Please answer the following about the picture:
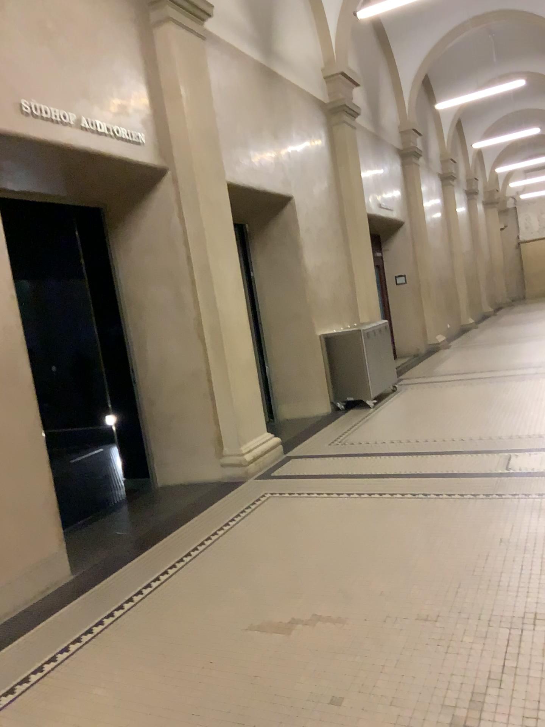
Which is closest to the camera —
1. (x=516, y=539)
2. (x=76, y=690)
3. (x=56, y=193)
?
(x=76, y=690)

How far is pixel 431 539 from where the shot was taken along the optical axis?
11.1 ft

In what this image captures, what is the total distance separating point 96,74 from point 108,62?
231mm

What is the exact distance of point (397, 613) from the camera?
269 centimetres

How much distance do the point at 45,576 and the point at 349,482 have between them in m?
2.25

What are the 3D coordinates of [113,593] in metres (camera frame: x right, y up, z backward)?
(-0.87, -1.32, -3.36)

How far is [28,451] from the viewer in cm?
353

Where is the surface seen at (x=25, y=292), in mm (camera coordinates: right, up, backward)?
(-1788, 459, -4406)

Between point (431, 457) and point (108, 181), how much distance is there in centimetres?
338

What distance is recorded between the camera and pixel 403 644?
8.03 feet

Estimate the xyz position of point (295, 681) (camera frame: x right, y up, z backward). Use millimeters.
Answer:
(92, -1249, -2320)

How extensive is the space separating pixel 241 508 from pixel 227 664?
1.96 metres

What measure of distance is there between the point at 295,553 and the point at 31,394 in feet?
5.96

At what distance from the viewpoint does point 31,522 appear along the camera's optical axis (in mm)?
3514

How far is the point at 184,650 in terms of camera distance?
105 inches

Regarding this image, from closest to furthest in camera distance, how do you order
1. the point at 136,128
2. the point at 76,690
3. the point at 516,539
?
the point at 76,690 < the point at 516,539 < the point at 136,128

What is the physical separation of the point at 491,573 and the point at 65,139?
12.0 feet

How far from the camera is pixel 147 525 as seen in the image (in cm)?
442

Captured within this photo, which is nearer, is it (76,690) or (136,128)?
(76,690)

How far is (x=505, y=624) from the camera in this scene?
2.47 meters

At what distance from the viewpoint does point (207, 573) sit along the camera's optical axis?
3418 millimetres
